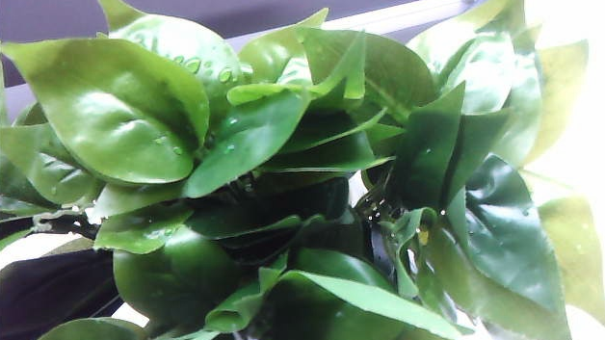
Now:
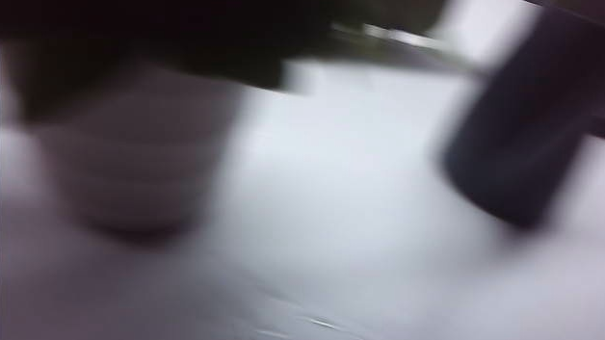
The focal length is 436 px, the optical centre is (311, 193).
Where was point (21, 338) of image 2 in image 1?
out of view
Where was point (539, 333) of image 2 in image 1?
out of view
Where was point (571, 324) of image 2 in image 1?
out of view
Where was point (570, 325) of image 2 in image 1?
out of view
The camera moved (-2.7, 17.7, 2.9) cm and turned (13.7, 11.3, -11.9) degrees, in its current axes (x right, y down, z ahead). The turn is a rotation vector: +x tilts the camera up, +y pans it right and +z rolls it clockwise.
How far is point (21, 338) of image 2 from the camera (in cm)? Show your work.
Match in image 1: out of view, so can't triangulate
Estimated depth: about 20.5 cm
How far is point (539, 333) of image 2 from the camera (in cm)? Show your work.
Match in image 1: out of view, so can't triangulate
Estimated depth: about 30.8 cm
